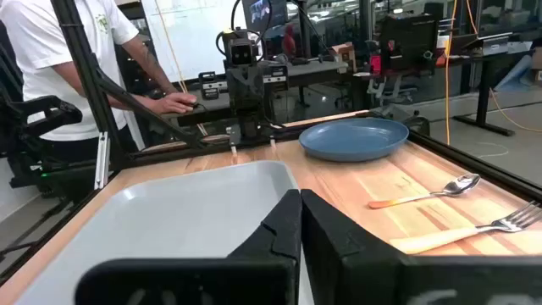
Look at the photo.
### vertical distance from gripper axis to the fork (gripper frame)? Roughly is fine. Answer in a sentence.
The fork is 14 centimeters down.

### Work out how far left or right the fork is from the claw. Roughly is fine. Tell me briefly.
Close to 31 centimeters to the right.

### Align with the spoon: left or right? Tell me briefly.
Confirmed: right.

### how much further does the gripper need to advance to be level with the fork
Roughly is fine. Answer in a sentence.
I'd say 21 centimeters.

### Suppose you drive the end effector forward by 50 centimeters. Would you still come up short of the spoon? (Y/N)
N.

